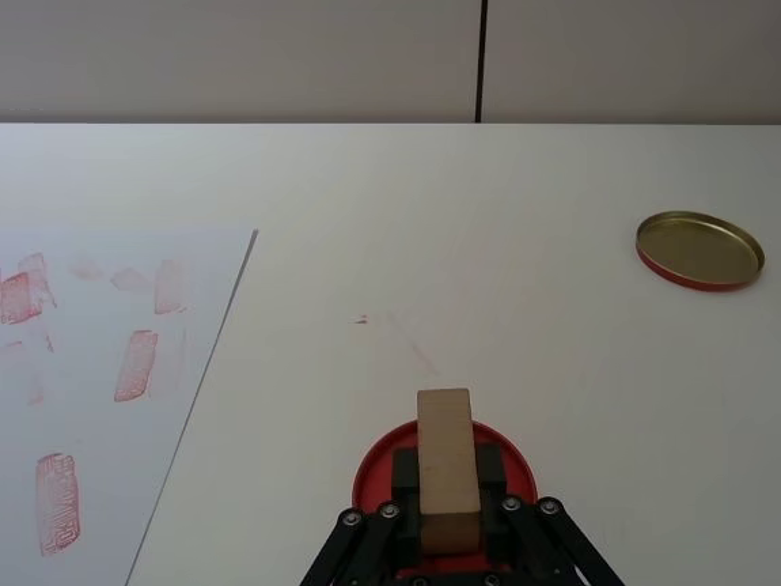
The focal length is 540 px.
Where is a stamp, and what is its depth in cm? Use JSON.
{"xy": [446, 462], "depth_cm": 16.1}
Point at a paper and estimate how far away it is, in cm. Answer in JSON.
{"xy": [122, 514], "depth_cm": 19.4}
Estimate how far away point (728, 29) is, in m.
0.346
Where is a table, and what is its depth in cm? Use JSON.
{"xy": [543, 337], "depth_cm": 25.1}
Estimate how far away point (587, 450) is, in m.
0.211
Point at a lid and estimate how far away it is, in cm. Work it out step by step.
Location: (698, 248)
Endpoints: (637, 230), (759, 271)
Size in pixels = √((759 − 637)² + (271 − 230)²) = 129 px
Physical size ≈ 6.5 cm
Depth = focal length × physical size ÷ size in pixels = 540 × 6.5 ÷ 129 = 27.2 cm
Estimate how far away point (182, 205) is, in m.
0.310
